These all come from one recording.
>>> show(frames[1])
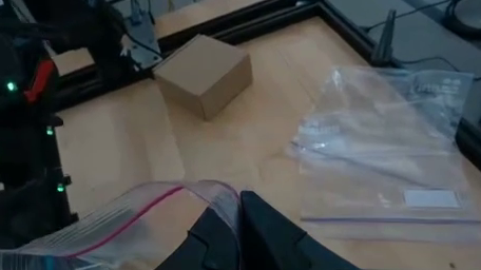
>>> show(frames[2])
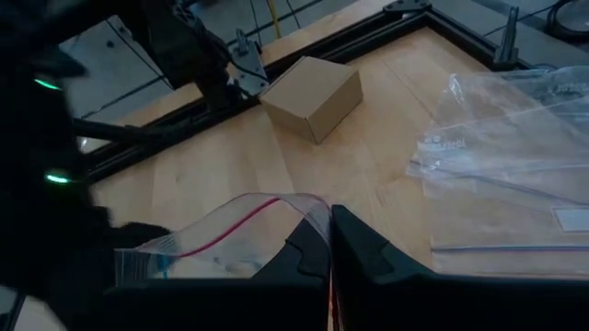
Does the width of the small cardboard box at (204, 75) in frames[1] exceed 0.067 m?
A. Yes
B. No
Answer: A. Yes
